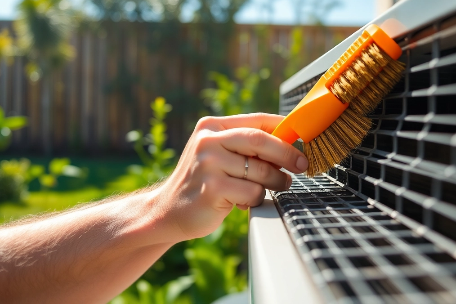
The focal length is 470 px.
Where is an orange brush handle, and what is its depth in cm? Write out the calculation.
Position in the image: (322, 96)
Endpoints: (286, 140), (384, 32)
Size in pixels = sqrt((384 - 286)^2 + (140 - 32)^2) = 146 px
Physical size ≈ 14.4 cm
Depth = focal length * physical size / size in pixels = 470 * 14.4 / 146 = 46.4 cm
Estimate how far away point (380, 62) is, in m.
0.391
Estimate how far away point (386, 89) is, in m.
0.418
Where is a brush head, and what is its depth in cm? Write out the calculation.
Position in the image: (360, 103)
Endpoints: (313, 176), (384, 51)
Size in pixels = sqrt((384 - 313)^2 + (176 - 51)^2) = 144 px
Physical size ≈ 13.6 cm
Depth = focal length * physical size / size in pixels = 470 * 13.6 / 144 = 44.4 cm
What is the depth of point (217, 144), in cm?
47.6
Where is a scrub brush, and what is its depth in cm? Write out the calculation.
Position in the image: (344, 100)
Endpoints: (306, 174), (389, 37)
Size in pixels = sqrt((389 - 306)^2 + (174 - 37)^2) = 160 px
Physical size ≈ 15.5 cm
Depth = focal length * physical size / size in pixels = 470 * 15.5 / 160 = 45.5 cm
